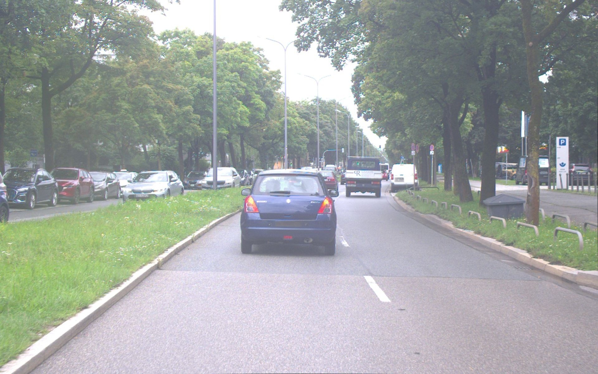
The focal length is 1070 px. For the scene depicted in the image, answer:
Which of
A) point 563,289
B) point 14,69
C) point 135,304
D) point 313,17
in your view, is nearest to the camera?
point 135,304

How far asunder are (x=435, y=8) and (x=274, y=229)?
723 inches

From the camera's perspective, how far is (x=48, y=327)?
9362 millimetres

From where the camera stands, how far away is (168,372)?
26.8ft

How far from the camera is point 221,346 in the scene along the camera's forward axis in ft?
30.9

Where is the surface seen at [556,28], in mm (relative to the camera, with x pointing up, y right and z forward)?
(3918, 6602, 27168)

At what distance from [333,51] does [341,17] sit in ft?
6.51

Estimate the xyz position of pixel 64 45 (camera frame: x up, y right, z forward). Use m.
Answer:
(6.26, -10.67, 48.87)

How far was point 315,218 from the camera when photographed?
58.0 feet

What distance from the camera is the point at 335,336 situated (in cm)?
1001

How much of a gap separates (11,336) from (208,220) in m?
17.1

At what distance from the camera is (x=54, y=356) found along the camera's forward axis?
825cm

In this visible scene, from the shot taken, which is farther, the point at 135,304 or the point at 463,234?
the point at 463,234

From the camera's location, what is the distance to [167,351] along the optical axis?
9.04 metres

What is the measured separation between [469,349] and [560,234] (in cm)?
1397

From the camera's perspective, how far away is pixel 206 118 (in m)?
78.8

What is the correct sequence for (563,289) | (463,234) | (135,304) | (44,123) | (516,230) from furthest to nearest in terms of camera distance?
(44,123) > (463,234) > (516,230) > (563,289) > (135,304)

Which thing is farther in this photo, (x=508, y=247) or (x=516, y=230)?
(x=516, y=230)

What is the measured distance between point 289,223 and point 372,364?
9.03m

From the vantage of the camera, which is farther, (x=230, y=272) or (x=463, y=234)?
(x=463, y=234)

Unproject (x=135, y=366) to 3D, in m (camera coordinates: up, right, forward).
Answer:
(-1.43, -1.27, 8.35)

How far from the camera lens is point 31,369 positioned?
305 inches

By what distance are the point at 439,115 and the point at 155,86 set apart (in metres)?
21.6
